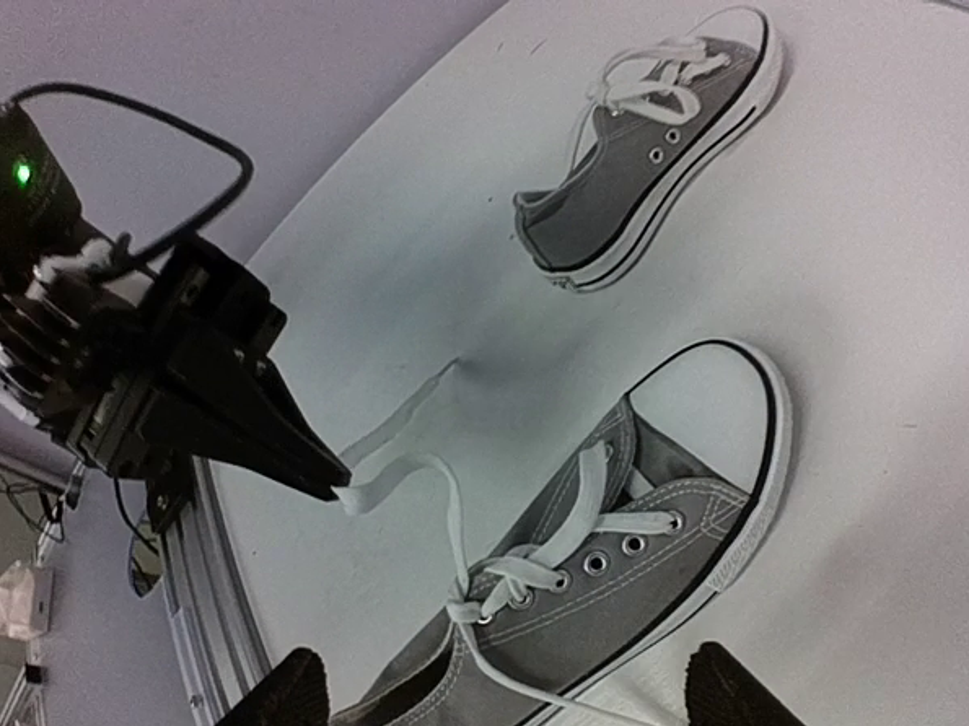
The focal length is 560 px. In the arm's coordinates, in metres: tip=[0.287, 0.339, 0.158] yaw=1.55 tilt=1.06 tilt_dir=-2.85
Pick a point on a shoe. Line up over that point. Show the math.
Shoe: at (662, 122)
Where the gripper would land: (691, 667)
Error right in the image ≈ 0.044 m (measured parallel to the ground, though from here the point appears left of the landing spot)
Error up in the image ≈ 0.271 m
Image right, in the arm's axes = (cos(yaw), sin(yaw)) = (cos(1.55), sin(1.55)) = (0.021, 1.000)
Image up, in the arm's axes = (-sin(yaw), cos(yaw)) = (-1.000, 0.021)
Move = error right × image right + error up × image up = 0.044 × (0.021, 1.000) + 0.271 × (-1.000, 0.021) = (-0.270, 0.050) m
New position = tip + move = (0.287, 0.339) + (-0.270, 0.050) = (0.017, 0.389) m
Length of the move = √((-0.270)² + 0.050²) = 0.275 m
Lined up before moving (within 0.02 m)? 0.275 ≥ 0.02, so no
